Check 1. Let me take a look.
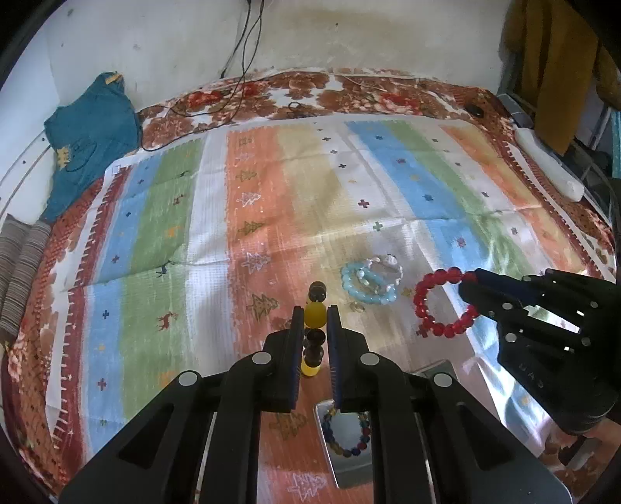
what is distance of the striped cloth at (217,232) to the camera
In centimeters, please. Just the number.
35.7
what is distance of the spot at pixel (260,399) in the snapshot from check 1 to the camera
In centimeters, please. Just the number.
6.3
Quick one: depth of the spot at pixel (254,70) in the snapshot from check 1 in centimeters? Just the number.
67.4
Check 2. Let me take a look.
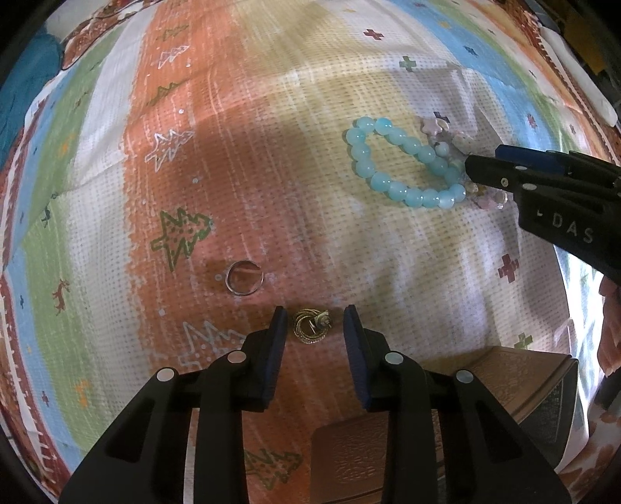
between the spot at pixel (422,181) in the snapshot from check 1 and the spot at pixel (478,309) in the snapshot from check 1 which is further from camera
spot at pixel (422,181) in the snapshot from check 1
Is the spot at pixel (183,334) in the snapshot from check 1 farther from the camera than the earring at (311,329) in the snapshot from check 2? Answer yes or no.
yes
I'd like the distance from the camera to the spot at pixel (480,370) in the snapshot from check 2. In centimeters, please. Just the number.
10.6
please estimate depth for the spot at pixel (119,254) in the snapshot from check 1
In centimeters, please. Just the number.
32.7
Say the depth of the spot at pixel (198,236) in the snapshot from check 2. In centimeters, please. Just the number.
12.1
